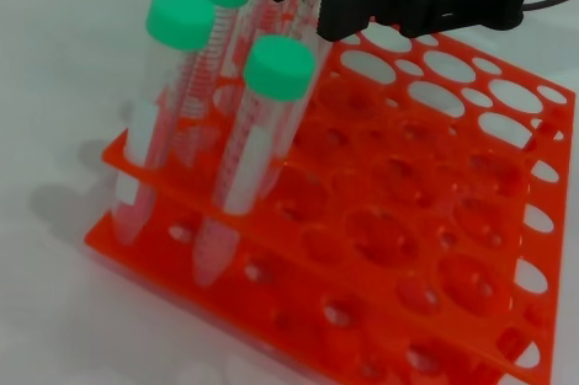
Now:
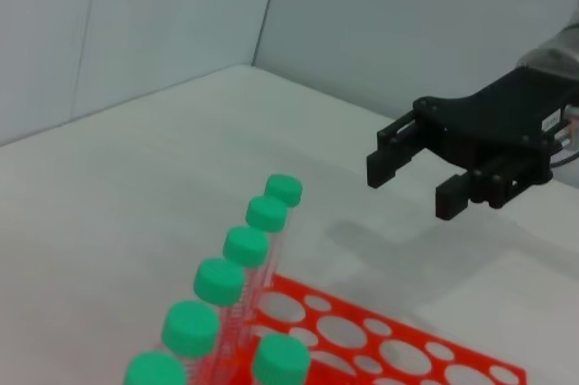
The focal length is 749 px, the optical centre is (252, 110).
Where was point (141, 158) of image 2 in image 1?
out of view
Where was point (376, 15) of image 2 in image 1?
out of view
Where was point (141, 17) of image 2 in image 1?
out of view
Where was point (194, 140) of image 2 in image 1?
out of view
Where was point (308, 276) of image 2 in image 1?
hidden
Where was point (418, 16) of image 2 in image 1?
out of view
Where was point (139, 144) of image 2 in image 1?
out of view
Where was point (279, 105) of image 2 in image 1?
out of view
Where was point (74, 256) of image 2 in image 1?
out of view
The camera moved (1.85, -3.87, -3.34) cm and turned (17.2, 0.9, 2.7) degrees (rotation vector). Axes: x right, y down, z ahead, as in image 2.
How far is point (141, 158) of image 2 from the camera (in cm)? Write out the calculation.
Same point in image 1: out of view, so can't triangulate
Depth ≈ 67.5 cm
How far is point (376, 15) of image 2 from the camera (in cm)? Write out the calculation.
Same point in image 1: out of view, so can't triangulate
Depth ≈ 95.2 cm
